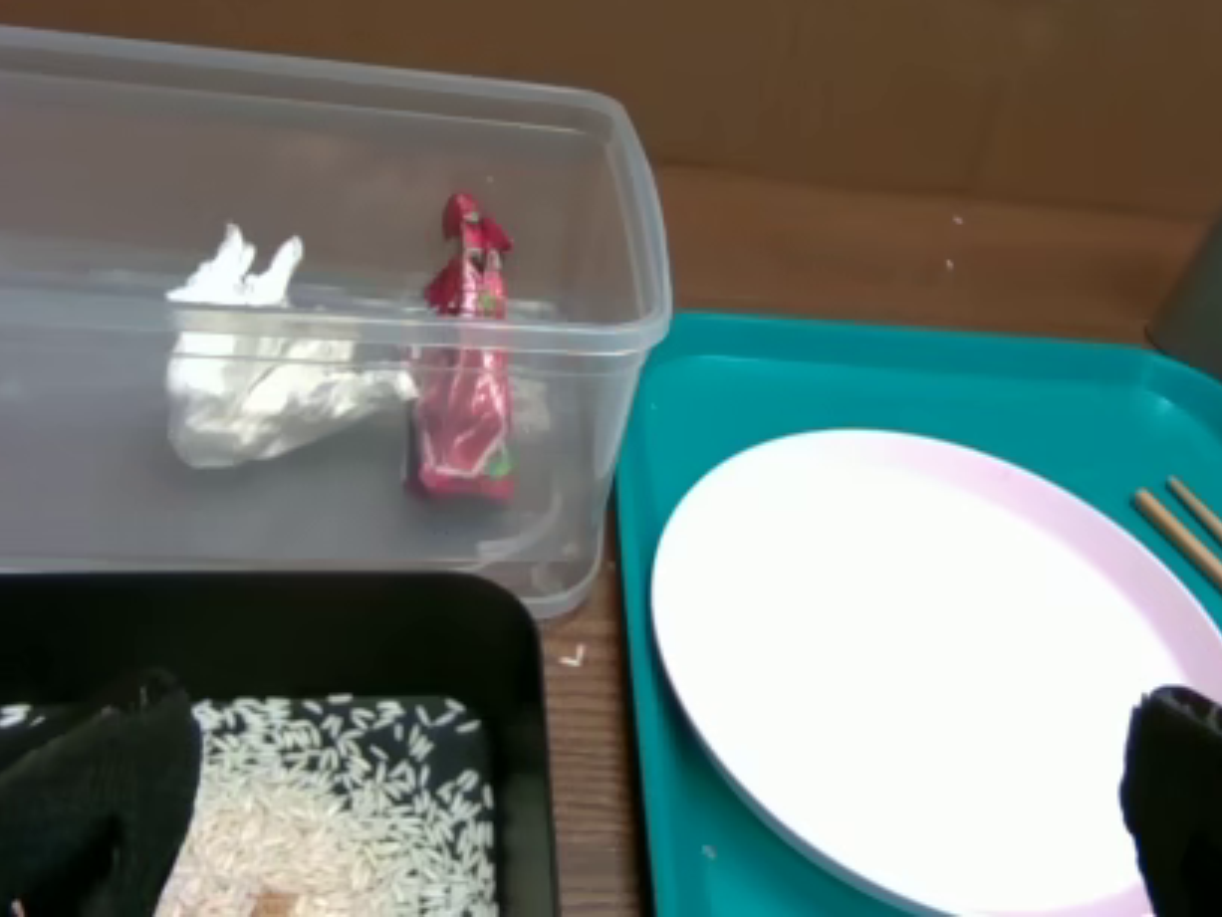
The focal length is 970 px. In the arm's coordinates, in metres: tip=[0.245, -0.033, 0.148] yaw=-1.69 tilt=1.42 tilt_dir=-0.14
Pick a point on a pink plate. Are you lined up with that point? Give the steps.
Pink plate: at (924, 628)
Spot straight below the gripper: below the image
Gap right in the image ≈ 0.110 m
Gap up in the image ≈ 0.157 m
Image right, in the arm's axes = (cos(yaw), sin(yaw)) = (cos(-1.69), sin(-1.69)) = (-0.119, -0.993)
Image up, in the arm's axes = (-sin(yaw), cos(yaw)) = (0.993, -0.119)
Move = gap right · image right + gap up · image up = 0.110 · (-0.119, -0.993) + 0.157 · (0.993, -0.119) = (0.143, -0.128) m
New position = tip + move = (0.245, -0.033) + (0.143, -0.128) = (0.388, -0.161) m
Distance to move = √(0.143² + (-0.128)²) = 0.192 m
Lined up (within 0.02 m)? 0.192 ≥ 0.02, so no
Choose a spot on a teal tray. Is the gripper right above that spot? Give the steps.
Teal tray: at (1098, 413)
Spot straight below the gripper: below the image
Gap right in the image ≈ 0.226 m
Gap up in the image ≈ 0.303 m
Image right, in the arm's axes = (cos(yaw), sin(yaw)) = (cos(-1.69), sin(-1.69)) = (-0.119, -0.993)
Image up, in the arm's axes = (-sin(yaw), cos(yaw)) = (0.993, -0.119)
Move = gap right · image right + gap up · image up = 0.226 · (-0.119, -0.993) + 0.303 · (0.993, -0.119) = (0.274, -0.260) m
New position = tip + move = (0.245, -0.033) + (0.274, -0.260) = (0.519, -0.293) m
Distance to move = √(0.274² + (-0.260)²) = 0.378 m
Lined up (within 0.02 m)? 0.378 ≥ 0.02, so no
